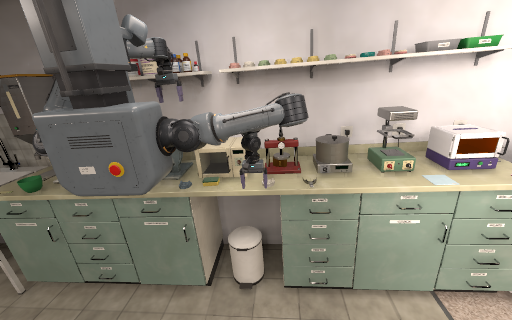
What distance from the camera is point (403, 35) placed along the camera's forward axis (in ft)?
4.72

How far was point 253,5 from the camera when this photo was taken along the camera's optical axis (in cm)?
145.6

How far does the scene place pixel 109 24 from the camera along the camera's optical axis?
2.113 ft

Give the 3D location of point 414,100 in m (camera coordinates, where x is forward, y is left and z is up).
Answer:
(1.566, -1.088, 0.408)

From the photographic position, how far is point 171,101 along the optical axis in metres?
1.72

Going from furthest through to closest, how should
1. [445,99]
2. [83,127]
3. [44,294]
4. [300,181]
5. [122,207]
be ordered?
[44,294] > [445,99] > [122,207] > [300,181] > [83,127]

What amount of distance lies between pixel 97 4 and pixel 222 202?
1.60 metres

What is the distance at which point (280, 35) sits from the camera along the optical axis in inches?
59.11

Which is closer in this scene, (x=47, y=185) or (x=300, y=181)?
(x=300, y=181)

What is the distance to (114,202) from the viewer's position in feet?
4.72

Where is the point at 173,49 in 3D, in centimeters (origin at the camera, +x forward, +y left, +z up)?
(159.2, 57.6, 77.1)

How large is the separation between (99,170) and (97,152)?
58mm

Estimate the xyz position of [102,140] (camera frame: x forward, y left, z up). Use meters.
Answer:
(0.647, 0.435, 0.055)

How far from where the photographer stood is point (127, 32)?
0.78 metres

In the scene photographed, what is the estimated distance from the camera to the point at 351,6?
1.41m

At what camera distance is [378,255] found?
139.8cm

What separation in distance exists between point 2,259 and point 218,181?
177.3 centimetres

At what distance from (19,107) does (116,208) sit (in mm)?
1006

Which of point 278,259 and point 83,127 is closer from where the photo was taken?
point 83,127

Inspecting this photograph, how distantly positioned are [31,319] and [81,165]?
1.76 m

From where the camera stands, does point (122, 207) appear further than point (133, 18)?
Yes

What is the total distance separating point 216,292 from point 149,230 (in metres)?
0.68

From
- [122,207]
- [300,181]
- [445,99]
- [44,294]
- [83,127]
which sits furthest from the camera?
[44,294]
